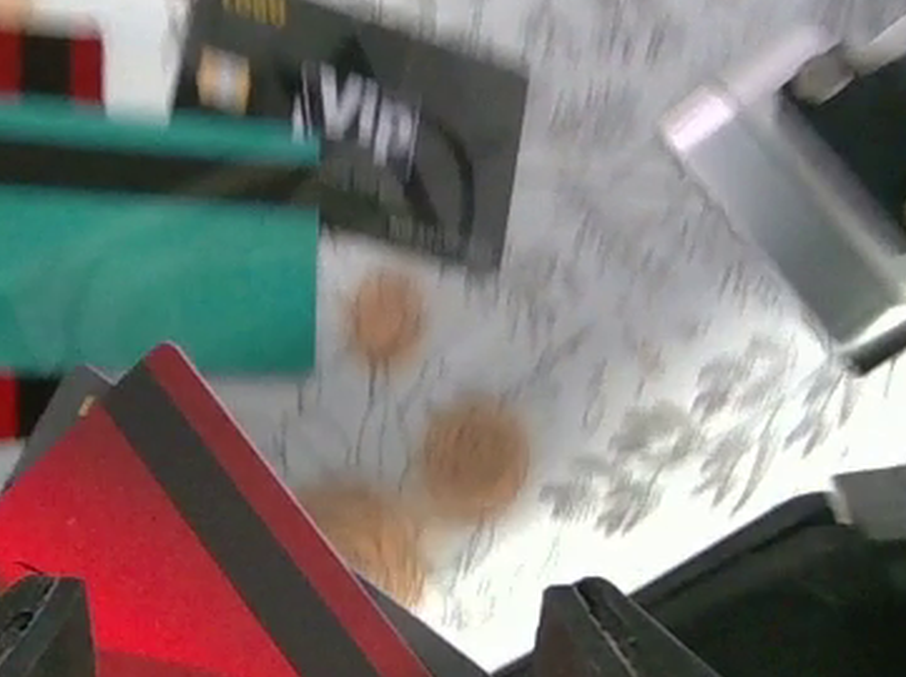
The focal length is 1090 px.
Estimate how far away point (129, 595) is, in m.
0.170
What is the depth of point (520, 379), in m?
0.257
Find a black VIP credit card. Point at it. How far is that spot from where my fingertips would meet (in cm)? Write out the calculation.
Where the fingertips would meet: pixel (321, 635), depth ≈ 9.5 cm
Black VIP credit card: pixel (410, 109), depth ≈ 25.5 cm
Ahead = object depth − fingertip depth = 25.5 − 9.5 = 16.0 cm
Right of the fingertips ≈ 2.4 cm
Down from the fingertips ≈ -6.6 cm
Distance = √(ahead² + right² + down²) = √(16.0² + 2.4² + (-6.6)²) = 17.5 cm
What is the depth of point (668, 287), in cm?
27.6
